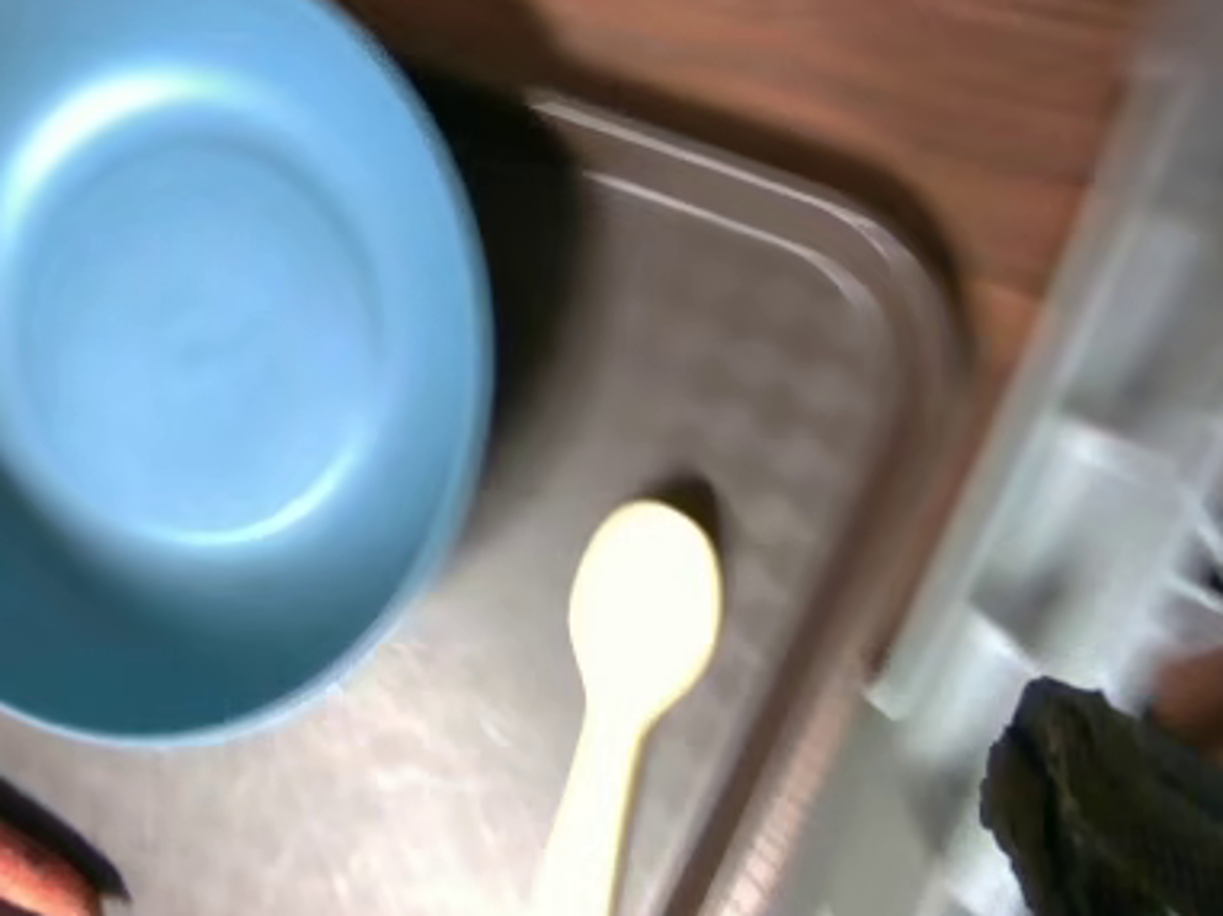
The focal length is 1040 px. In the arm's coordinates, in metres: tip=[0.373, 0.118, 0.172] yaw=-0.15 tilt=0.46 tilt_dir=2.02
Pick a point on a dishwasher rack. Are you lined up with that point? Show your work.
Dishwasher rack: pixel (1208, 366)
Spot straight below the gripper: (656, 503)
Gap right in the image ≈ 0.096 m
Gap up in the image ≈ 0.037 m
Image right, in the arm's axes = (cos(yaw), sin(yaw)) = (cos(-0.15), sin(-0.15)) = (0.989, -0.149)
Image up, in the arm's axes = (-sin(yaw), cos(yaw)) = (0.149, 0.989)
Move = gap right * image right + gap up * image up = 0.096 * (0.989, -0.149) + 0.037 * (0.149, 0.989) = (0.100, 0.022) m
New position = tip + move = (0.373, 0.118) + (0.100, 0.022) = (0.473, 0.140) m
Distance to move = sqrt(0.100^2 + 0.022^2) = 0.102 m
Lined up (within 0.02 m)? 0.102 >= 0.02, so no
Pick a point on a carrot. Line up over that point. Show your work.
Carrot: pixel (36, 882)
Spot straight below the gripper: (656, 503)
Gap right in the image ≈ -0.189 m
Gap up in the image ≈ -0.131 m
Image right, in the arm's axes = (cos(yaw), sin(yaw)) = (cos(-0.15), sin(-0.15)) = (0.989, -0.149)
Image up, in the arm's axes = (-sin(yaw), cos(yaw)) = (0.149, 0.989)
Move = gap right * image right + gap up * image up = -0.189 * (0.989, -0.149) + (-0.131) * (0.149, 0.989) = (-0.206, -0.101) m
New position = tip + move = (0.373, 0.118) + (-0.206, -0.101) = (0.167, 0.017) m
Distance to move = sqrt((-0.206)^2 + (-0.101)^2) = 0.229 m
Already lined up (within 0.02 m)? 0.229 >= 0.02, so no
